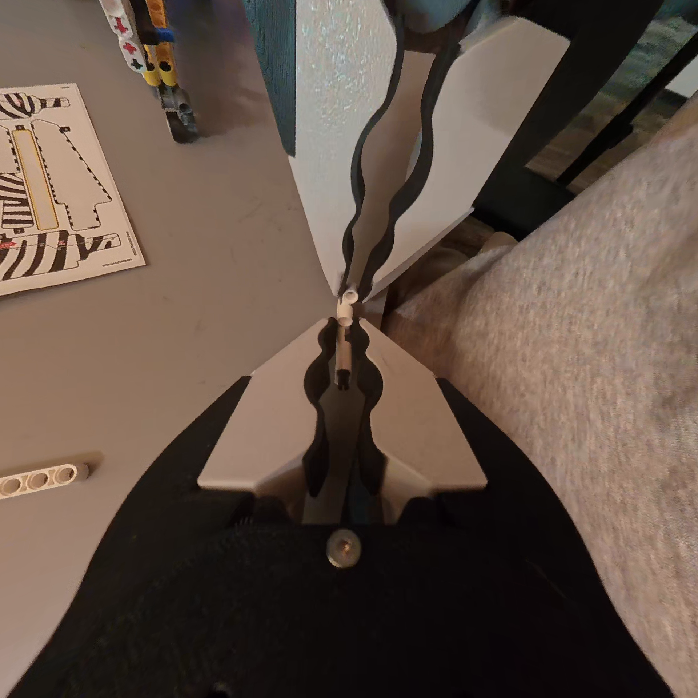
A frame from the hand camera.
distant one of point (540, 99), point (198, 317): Point (198, 317)
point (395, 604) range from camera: 44 millimeters
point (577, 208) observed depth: 148 millimeters
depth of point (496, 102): 77 millimeters
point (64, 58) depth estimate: 189 millimeters
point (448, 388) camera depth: 91 millimeters
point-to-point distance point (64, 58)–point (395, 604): 329 millimeters
